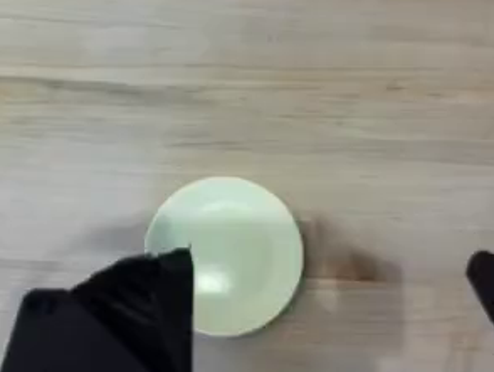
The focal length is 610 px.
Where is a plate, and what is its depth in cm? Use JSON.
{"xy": [222, 216], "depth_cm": 45.1}
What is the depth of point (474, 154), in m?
0.456
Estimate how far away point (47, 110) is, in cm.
46.1
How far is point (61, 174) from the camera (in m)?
0.456
